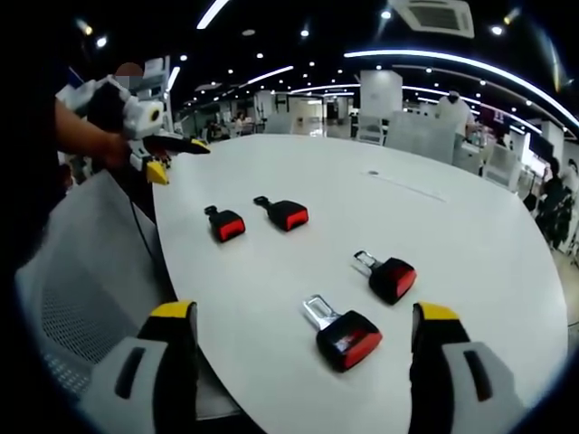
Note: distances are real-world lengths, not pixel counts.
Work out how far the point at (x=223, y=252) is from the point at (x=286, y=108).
approx. 6499 mm

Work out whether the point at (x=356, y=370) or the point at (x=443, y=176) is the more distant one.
the point at (x=443, y=176)

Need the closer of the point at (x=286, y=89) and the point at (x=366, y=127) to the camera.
the point at (x=366, y=127)

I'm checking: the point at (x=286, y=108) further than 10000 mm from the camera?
no

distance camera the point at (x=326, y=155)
approx. 817 mm

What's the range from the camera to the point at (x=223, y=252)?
approx. 286 mm

